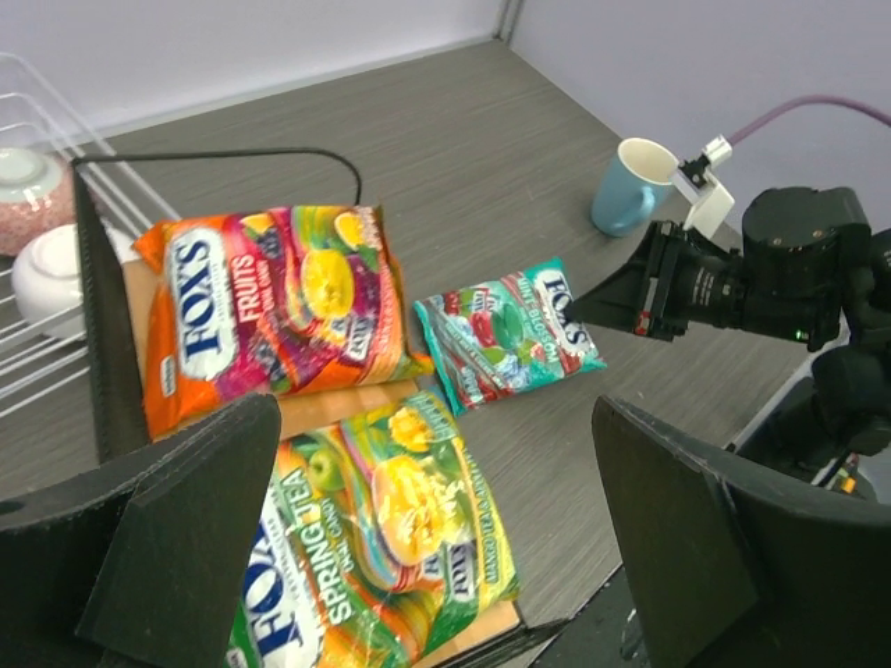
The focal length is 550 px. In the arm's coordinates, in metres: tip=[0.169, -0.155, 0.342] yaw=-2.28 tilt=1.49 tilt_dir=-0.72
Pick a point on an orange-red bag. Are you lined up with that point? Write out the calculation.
Orange-red bag: pixel (280, 299)
Where the gripper would land if it went straight down: (382, 537)
Offset right in the image: about -0.066 m
Offset up in the image: about 0.123 m
Image right, in the arm's axes = (cos(yaw), sin(yaw)) = (cos(-2.28), sin(-2.28)) = (-0.651, -0.759)
Image up, in the arm's axes = (-sin(yaw), cos(yaw)) = (0.759, -0.651)
Move = offset right * image right + offset up * image up = -0.066 * (-0.651, -0.759) + 0.123 * (0.759, -0.651) = (0.136, -0.030) m
Target = tip + move = (0.169, -0.155) + (0.136, -0.030) = (0.305, -0.185) m
Distance to move = sqrt(0.136^2 + (-0.030)^2) = 0.139 m
Lined up (within 0.02 m)? 0.139 >= 0.02, so no
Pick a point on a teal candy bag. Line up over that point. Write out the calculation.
Teal candy bag: pixel (503, 340)
Where the gripper would land if it went straight down: (382, 537)
Offset right in the image: about 0.119 m
Offset up in the image: about 0.231 m
Image right, in the arm's axes = (cos(yaw), sin(yaw)) = (cos(-2.28), sin(-2.28)) = (-0.651, -0.759)
Image up, in the arm's axes = (-sin(yaw), cos(yaw)) = (0.759, -0.651)
Move = offset right * image right + offset up * image up = 0.119 * (-0.651, -0.759) + 0.231 * (0.759, -0.651) = (0.098, -0.241) m
Target = tip + move = (0.169, -0.155) + (0.098, -0.241) = (0.267, -0.396) m
Distance to move = sqrt(0.098^2 + (-0.241)^2) = 0.260 m
Lined up already (within 0.02 m)? 0.260 >= 0.02, so no
